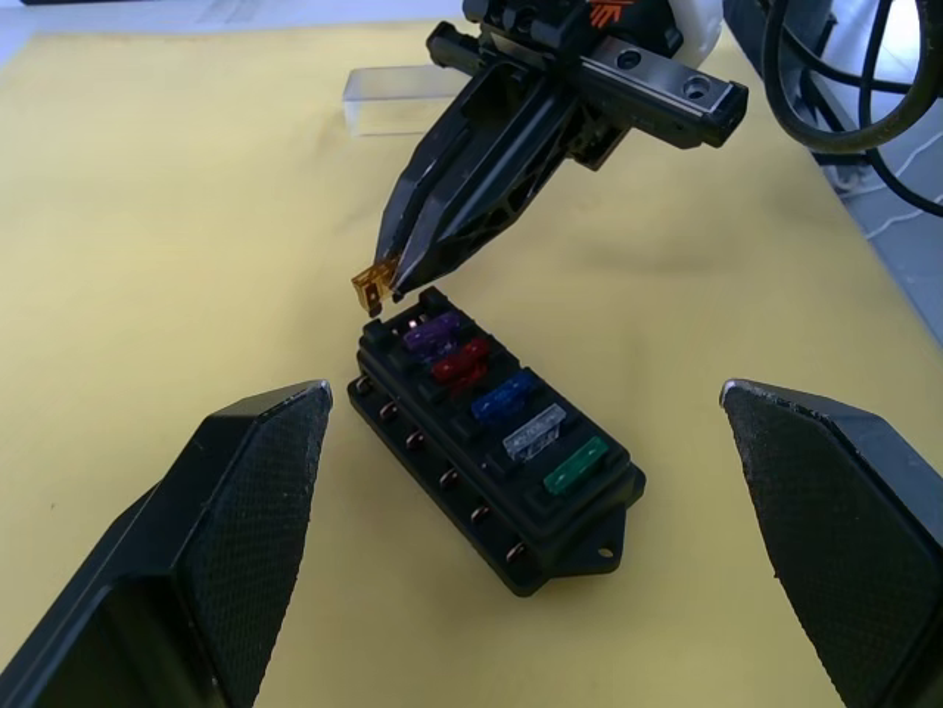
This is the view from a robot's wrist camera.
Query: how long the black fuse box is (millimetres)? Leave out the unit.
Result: 102
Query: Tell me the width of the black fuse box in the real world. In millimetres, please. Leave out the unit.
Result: 48
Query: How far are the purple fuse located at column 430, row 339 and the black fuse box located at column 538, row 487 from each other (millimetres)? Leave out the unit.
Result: 59
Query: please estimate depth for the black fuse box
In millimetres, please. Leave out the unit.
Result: 152
